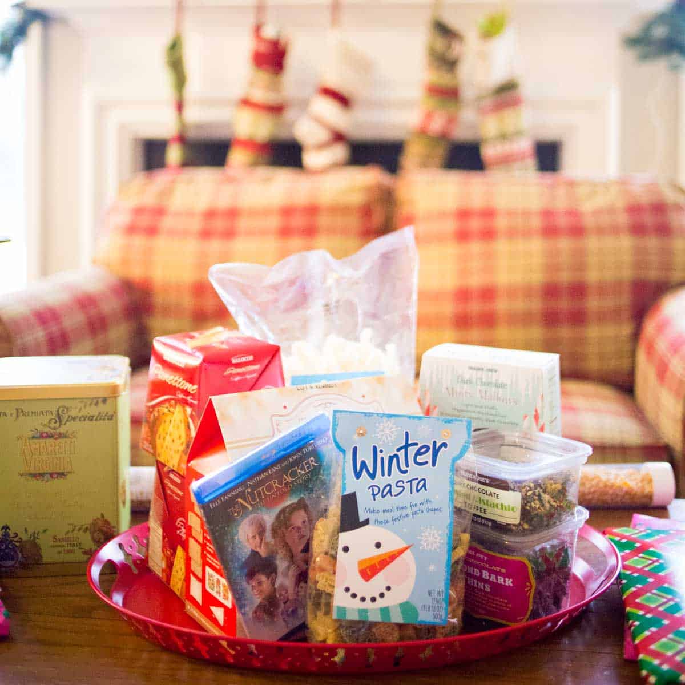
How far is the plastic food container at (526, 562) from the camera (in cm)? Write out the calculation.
Edge pixels: (465, 564), (573, 564)
Actual size ≈ 7.7 cm
Apparent size = 573 - 465 = 108 px
Focal length ≈ 790 px
Depth = focal length * actual size / apparent size = 790 * 7.7 / 108 = 56.3 cm
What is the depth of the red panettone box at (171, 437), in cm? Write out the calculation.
Edge pixels: (265, 341), (152, 571)
Actual size ≈ 20.3 cm
Apparent size = sqrt((265 - 152)^2 + (571 - 341)^2) = 256 px
Depth = focal length * actual size / apparent size = 790 * 20.3 / 256 = 62.6 cm
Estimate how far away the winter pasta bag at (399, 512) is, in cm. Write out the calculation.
Edge pixels: (389, 413), (389, 643)
Actual size ≈ 15.0 cm
Apparent size = 643 - 413 = 230 px
Depth = focal length * actual size / apparent size = 790 * 15.0 / 230 = 51.5 cm
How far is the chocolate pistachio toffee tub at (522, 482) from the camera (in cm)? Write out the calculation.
Edge pixels: (455, 480), (580, 480)
Actual size ≈ 8.9 cm
Apparent size = 580 - 455 = 125 px
Depth = focal length * actual size / apparent size = 790 * 8.9 / 125 = 56.2 cm
